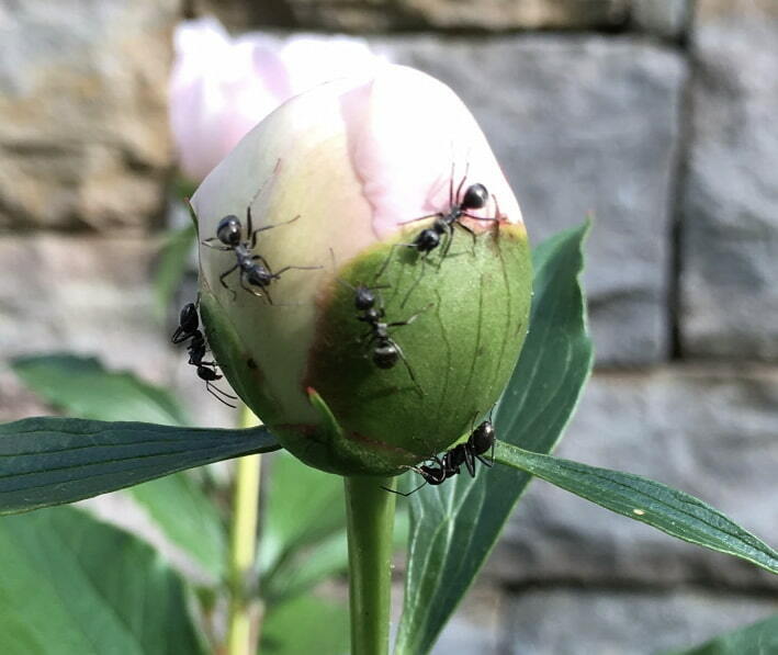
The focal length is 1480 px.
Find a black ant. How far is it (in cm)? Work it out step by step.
Pixel: (446, 224)
Opposite edges: (376, 278), (485, 187)
Size in pixels = √((485 − 376)² + (278 − 187)²) = 142 px
Physical size ≈ 1.4 cm
Depth = focal length × physical size ÷ size in pixels = 1480 × 1.4 ÷ 142 = 14.6 cm
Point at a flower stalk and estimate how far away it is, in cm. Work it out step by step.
Pixel: (245, 553)
Opposite edges: (240, 654), (247, 408)
Size in pixels = √((247 − 240)² + (654 − 408)²) = 246 px
Physical size ≈ 4.3 cm
Depth = focal length × physical size ÷ size in pixels = 1480 × 4.3 ÷ 246 = 25.9 cm
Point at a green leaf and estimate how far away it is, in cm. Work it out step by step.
Pixel: (517, 420)
Opposite edges: (405, 651), (586, 226)
Size in pixels = √((586 − 405)² + (651 − 226)²) = 462 px
Physical size ≈ 5.8 cm
Depth = focal length × physical size ÷ size in pixels = 1480 × 5.8 ÷ 462 = 18.6 cm
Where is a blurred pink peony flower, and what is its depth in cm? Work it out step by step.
Pixel: (245, 83)
Opposite edges: (170, 114), (363, 40)
Size in pixels = √((363 − 170)² + (114 − 40)²) = 207 px
Physical size ≈ 3.7 cm
Depth = focal length × physical size ÷ size in pixels = 1480 × 3.7 ÷ 207 = 26.5 cm
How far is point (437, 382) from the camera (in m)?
0.15
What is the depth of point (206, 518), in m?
0.29
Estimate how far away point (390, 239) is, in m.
0.15
